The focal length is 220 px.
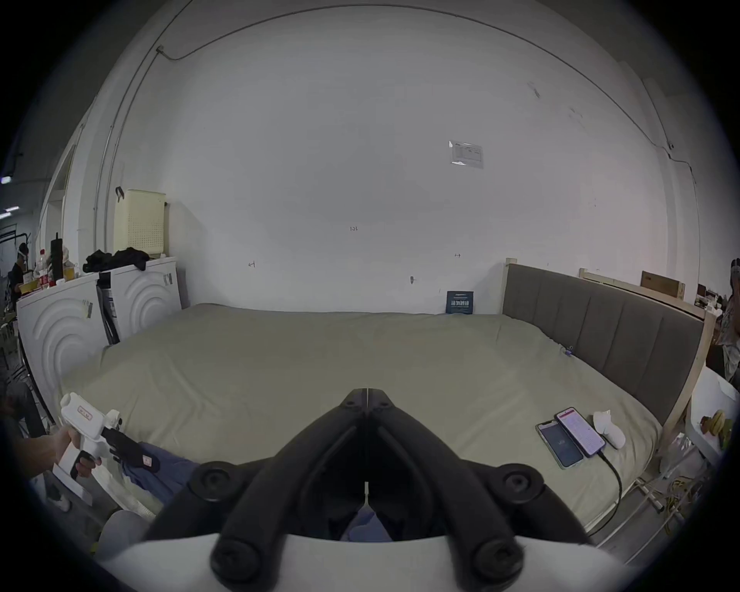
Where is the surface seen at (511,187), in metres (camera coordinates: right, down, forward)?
(0.900, -0.692, 1.098)

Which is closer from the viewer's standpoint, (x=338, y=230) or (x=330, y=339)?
(x=330, y=339)

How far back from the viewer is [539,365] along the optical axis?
0.566 meters

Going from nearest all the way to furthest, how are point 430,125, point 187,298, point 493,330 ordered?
point 493,330
point 430,125
point 187,298

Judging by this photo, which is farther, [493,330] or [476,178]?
[476,178]

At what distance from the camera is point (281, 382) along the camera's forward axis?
54.6cm

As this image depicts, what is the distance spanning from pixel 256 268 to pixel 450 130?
1.471 metres

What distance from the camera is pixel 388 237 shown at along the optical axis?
118.6 cm

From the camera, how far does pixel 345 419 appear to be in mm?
78

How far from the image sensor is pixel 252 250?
1.200 m

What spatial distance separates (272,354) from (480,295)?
1.186 meters

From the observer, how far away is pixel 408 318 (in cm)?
110.0

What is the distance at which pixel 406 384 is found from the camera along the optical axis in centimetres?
57.1

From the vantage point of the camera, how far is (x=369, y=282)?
123.9 centimetres

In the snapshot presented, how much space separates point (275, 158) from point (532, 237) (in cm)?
171.1

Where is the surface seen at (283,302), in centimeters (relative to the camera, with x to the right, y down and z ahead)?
(-52.7, 3.6, 126.4)

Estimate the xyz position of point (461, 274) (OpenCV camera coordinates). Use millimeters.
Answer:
(544, -128, 1228)

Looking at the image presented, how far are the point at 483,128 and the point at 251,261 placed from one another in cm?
170.6

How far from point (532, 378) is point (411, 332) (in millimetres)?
531

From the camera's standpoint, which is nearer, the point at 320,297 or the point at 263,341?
the point at 263,341

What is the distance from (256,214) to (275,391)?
1.077m

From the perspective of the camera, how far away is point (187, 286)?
125.1cm

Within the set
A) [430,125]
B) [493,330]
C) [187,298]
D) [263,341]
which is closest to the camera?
[263,341]
